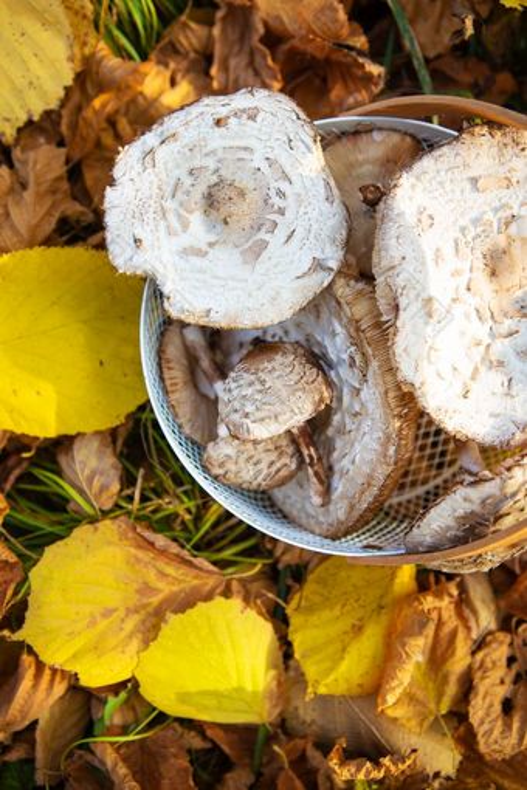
Q: Let me know whether the scaly mushroom cap near (354, 409) is farther from the camera than 100 cm. Format: JSON
A: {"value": false}
Q: For this image, determine the depth of the mushroom stem near (312, 465). Give it in centimeters. A rough figure will do. Format: JSON
A: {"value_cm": 70}
Q: Check whether the distance from the camera to the brown dry leaf near (123, 107) is below 40 cm. Format: JSON
A: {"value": false}
Q: In this picture, how far from the camera is the point at (310, 587) in centimeters? A rough figure will do. Format: JSON
A: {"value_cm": 78}
Q: So is the point at (186, 660) further from the camera than 60 cm, would you say? Format: JSON
A: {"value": true}
